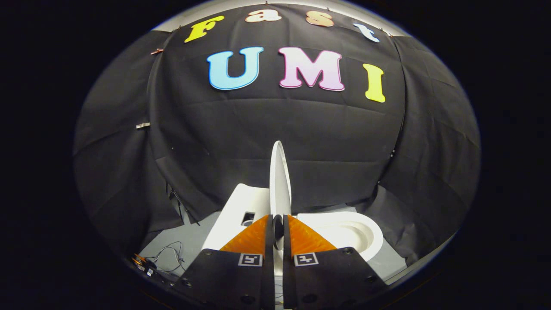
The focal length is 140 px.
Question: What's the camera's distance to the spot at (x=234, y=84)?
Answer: About 25.4 in.

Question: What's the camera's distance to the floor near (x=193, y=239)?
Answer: About 34.7 in.

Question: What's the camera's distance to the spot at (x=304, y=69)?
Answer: About 23.9 in.

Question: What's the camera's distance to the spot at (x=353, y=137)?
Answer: About 31.4 in.

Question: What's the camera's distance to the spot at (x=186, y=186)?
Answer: About 38.2 in.

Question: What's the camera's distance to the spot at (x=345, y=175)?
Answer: About 36.9 in.

